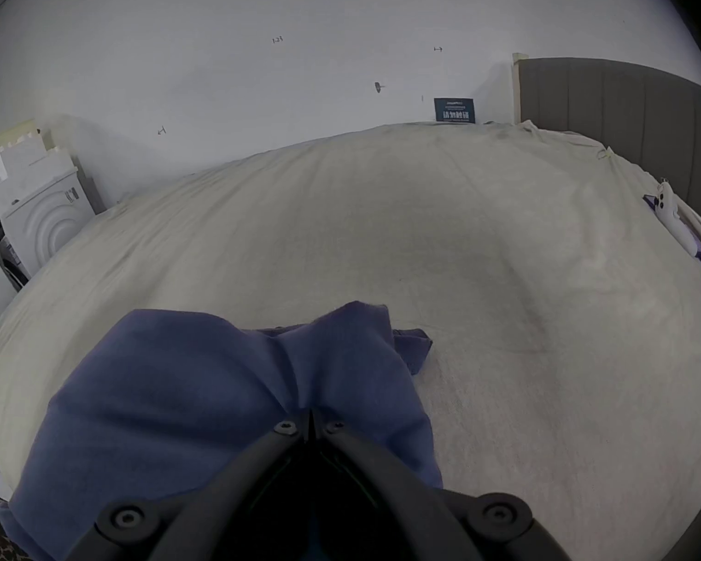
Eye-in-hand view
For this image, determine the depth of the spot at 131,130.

845 mm.

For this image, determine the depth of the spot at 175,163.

991 mm.

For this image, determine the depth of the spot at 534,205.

262 mm.

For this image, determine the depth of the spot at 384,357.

111 mm.

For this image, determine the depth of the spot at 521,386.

116 mm.

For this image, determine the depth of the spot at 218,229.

314 mm.

